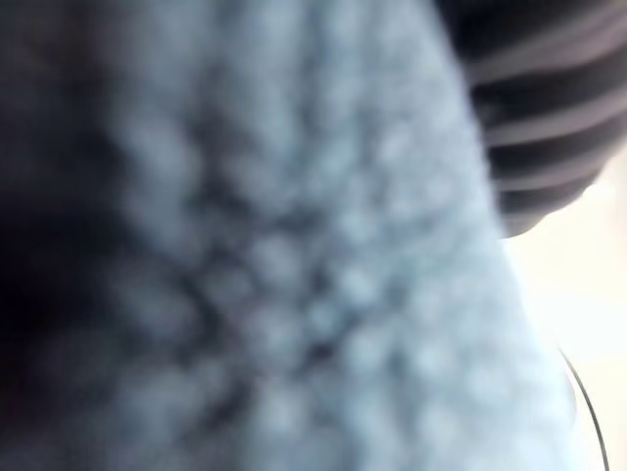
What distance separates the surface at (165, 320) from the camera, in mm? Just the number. 75
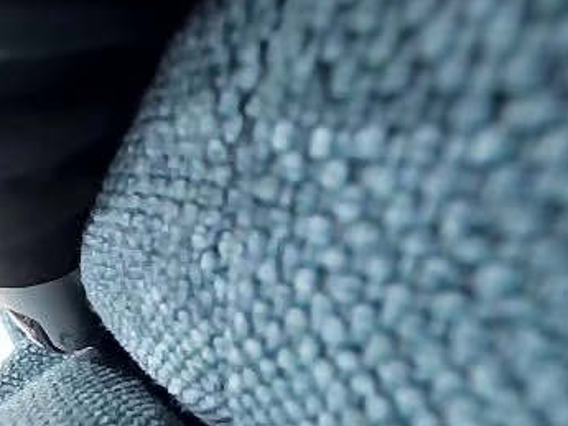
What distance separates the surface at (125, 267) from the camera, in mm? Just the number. 59
